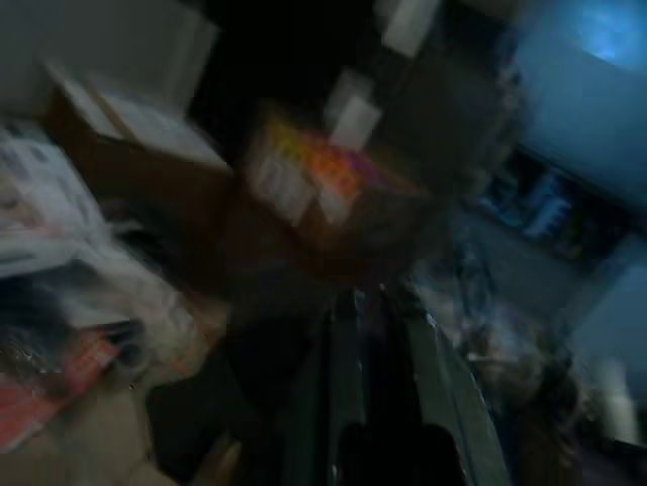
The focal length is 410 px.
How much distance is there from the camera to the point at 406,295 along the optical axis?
0.300 feet

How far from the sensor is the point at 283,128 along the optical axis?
89.6cm

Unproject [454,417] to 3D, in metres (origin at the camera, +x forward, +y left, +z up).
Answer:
(0.066, -0.021, -0.028)

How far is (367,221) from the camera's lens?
87.7 centimetres

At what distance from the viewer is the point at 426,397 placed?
69 millimetres

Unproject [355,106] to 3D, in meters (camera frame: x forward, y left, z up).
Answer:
(0.960, -0.067, 0.315)

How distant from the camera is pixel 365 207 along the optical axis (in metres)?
0.862

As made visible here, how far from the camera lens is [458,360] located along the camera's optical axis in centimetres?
7.9

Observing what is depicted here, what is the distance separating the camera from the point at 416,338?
0.079 meters

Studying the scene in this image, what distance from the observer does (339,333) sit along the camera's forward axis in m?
0.082

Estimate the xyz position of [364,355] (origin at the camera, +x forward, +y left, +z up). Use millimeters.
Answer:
(80, -7, -22)

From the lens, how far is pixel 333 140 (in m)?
0.991
